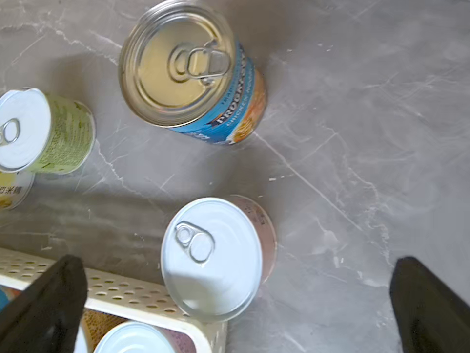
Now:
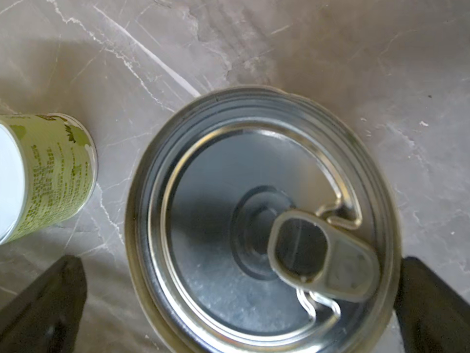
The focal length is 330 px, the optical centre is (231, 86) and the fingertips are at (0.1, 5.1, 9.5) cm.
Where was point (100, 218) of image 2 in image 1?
[99, 162]
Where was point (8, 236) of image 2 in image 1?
[39, 156]
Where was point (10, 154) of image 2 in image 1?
[41, 105]
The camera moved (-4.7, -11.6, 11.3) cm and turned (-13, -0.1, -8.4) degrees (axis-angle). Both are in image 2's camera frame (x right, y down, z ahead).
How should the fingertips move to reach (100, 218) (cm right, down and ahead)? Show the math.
Match in image 1: (99, 162)
Lens distortion: small
With the camera's turn undone = (99, 162) rotated by (13, 0.1, 8.4) degrees = (98, 67)
Shift in y = 67 − 218 = -151 px
Pixels from centre = 67 − 86 = -19 px
Depth = (focal length × move down − pixels from centre × move ahead) ÷ shift = (330 × (-11.6) − (-19) × 11.3) ÷ (-151) = (-3828 − (-214.7)) ÷ (-151) = -3613.3 ÷ (-151) = 23.9 cm
Right of the camera ≈ -9.6 cm
Down from the camera ≈ 9.0 cm
From the fingertips = (right, down, depth) − fingertips = (-9.6, 9.0, 23.9) − (0.1, 5.1, 9.5) = (-9.7, 3.9, 14.4) cm
Would closing now pinch that exact spot? no
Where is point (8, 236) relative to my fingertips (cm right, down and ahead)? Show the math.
Match in image 1: (39, 156)
Lens distortion: small
With the camera's turn undone = (39, 156) rotated by (13, 0.1, 8.4) degrees = (40, 52)
Shift in y = 52 − 236 = -184 px
Pixels from centre = 52 − 86 = -34 px
Depth = (focal length × move down − pixels from centre × move ahead) ÷ shift = (330 × (-11.6) − (-34) × 11.3) ÷ (-184) = (-3828 − (-384.2)) ÷ (-184) = -3443.8 ÷ (-184) = 18.7 cm
Right of the camera ≈ -12.7 cm
Down from the camera ≈ 8.0 cm
From the fingertips = (right, down, depth) − fingertips = (-12.7, 8.0, 18.7) − (0.1, 5.1, 9.5) = (-12.8, 2.9, 9.2) cm
Would closing now pinch that exact spot? no
